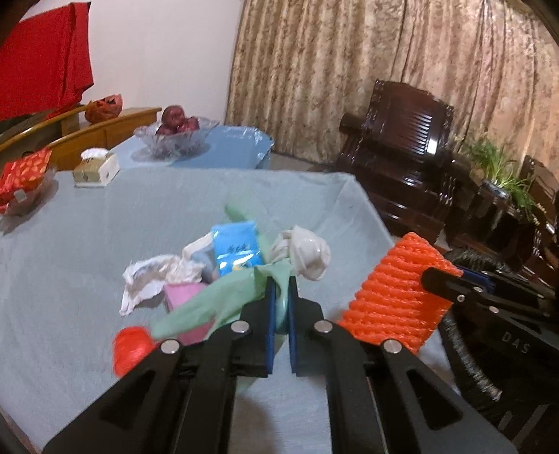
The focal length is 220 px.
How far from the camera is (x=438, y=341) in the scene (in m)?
0.194

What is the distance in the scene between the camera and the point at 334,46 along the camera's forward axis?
1541 mm

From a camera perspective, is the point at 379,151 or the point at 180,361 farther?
the point at 379,151

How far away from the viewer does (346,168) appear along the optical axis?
128.2 cm

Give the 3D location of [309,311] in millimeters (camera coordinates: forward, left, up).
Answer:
(90, -13, -36)

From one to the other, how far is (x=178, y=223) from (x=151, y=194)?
0.432 ft

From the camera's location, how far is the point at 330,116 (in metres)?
1.927

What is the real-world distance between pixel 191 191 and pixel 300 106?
6.475 ft

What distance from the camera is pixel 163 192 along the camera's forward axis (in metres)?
0.411

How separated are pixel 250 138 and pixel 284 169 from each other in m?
1.153

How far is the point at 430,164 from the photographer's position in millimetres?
1411

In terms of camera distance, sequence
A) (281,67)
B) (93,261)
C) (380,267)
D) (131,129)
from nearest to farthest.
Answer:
(380,267) → (93,261) → (131,129) → (281,67)

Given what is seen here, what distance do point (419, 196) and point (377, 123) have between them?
2.566 feet

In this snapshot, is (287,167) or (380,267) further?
(287,167)

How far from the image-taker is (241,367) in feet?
0.209

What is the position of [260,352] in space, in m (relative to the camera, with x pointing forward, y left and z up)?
(0.069, 0.007, -0.043)

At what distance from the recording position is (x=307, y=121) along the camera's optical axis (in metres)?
2.045
